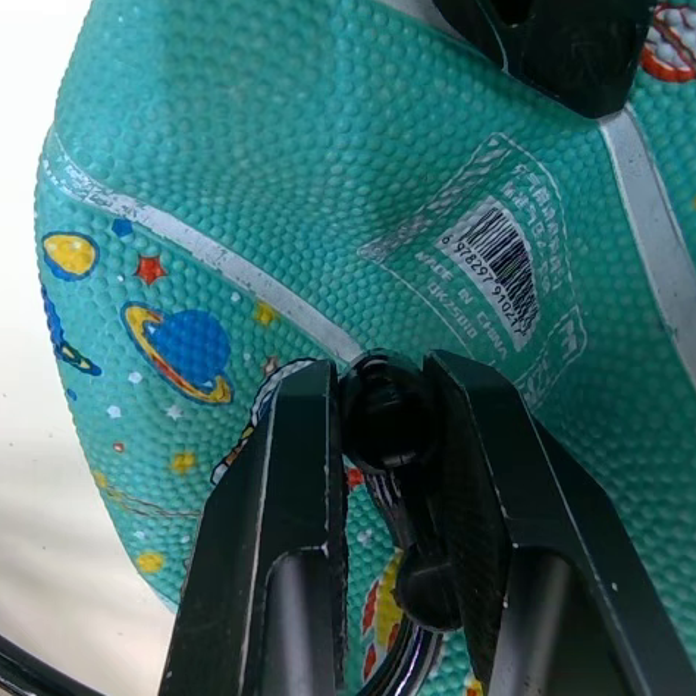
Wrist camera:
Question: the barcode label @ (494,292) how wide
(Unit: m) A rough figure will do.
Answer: 0.01 m

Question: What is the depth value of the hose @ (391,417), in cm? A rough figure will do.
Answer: 9 cm

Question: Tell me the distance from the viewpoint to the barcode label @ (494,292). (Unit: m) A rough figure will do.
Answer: 0.11 m

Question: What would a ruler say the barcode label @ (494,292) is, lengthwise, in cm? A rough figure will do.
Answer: 2 cm

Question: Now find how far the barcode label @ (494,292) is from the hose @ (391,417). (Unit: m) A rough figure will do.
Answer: 0.03 m

